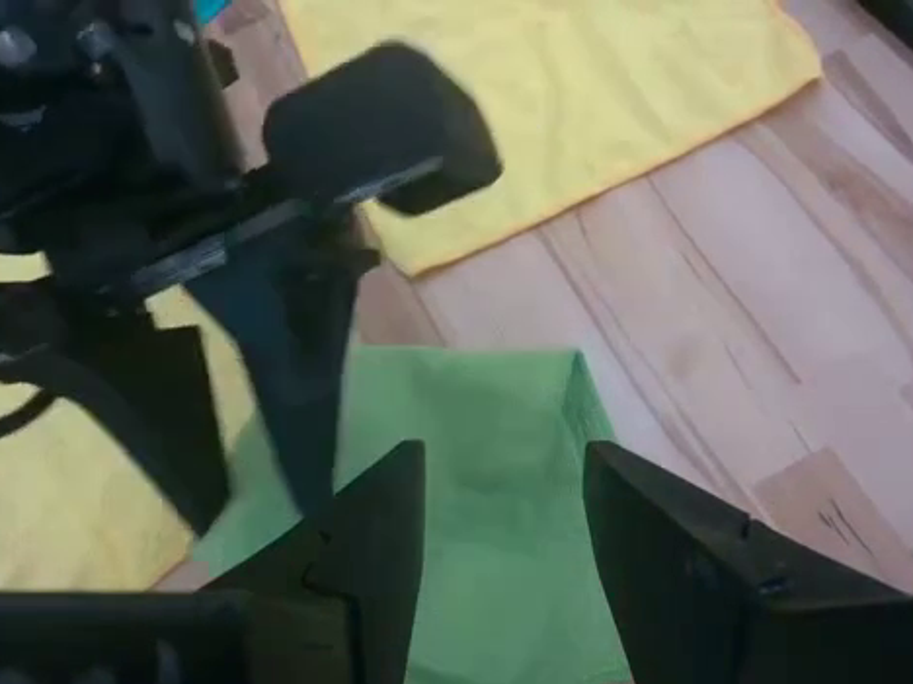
How far must I translate sideways so my jaws align with the yellow towel seen at [609, 80]?
Answer: Right 9 centimeters.
What lateral correction lines the TCP up with the green towel seen at [514, 636]?
Answer: Right 2 centimeters.
Along the approach direction, how far is the green towel seen at [514, 636] past the fingertips?
Answer: Roughly 14 centimeters.
